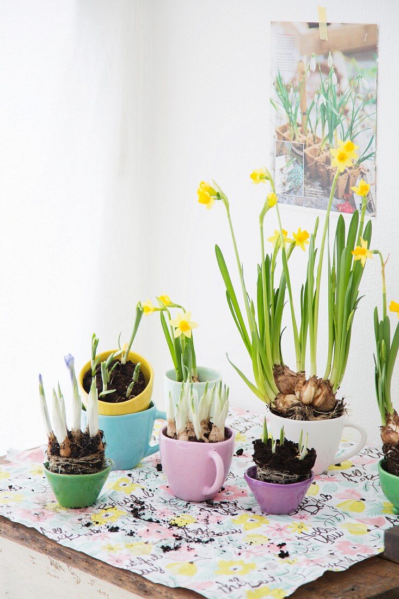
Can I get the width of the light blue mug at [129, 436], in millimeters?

Looks like 95 millimeters.

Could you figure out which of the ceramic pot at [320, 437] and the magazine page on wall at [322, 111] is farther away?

The magazine page on wall lies farther out.

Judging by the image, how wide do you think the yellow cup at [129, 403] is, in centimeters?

I'd say 9.7 centimeters.

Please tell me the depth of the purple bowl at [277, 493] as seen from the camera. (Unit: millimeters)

Looks like 1370 millimeters.

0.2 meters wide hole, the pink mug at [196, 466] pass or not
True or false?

True

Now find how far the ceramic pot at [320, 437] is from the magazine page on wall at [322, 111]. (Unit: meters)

Looks like 0.526 meters.

